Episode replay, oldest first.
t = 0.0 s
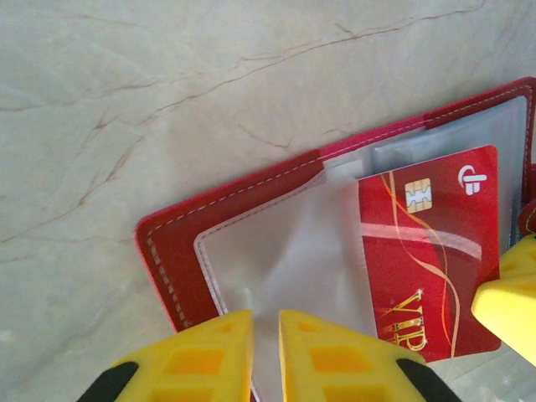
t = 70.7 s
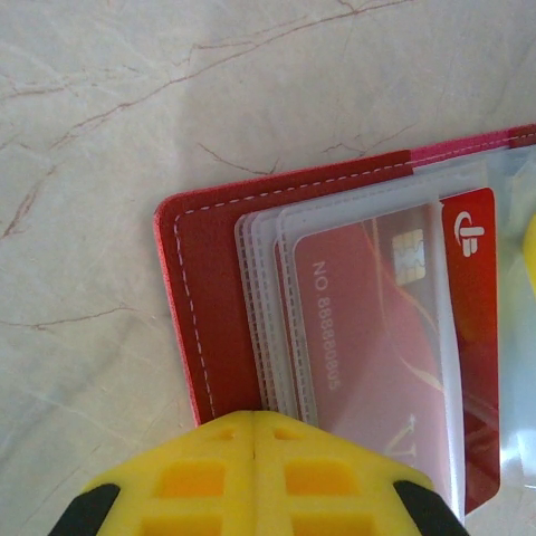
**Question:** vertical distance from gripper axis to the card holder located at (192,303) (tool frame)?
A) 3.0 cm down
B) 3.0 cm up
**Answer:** B

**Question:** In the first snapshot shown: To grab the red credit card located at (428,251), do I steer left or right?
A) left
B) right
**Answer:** B

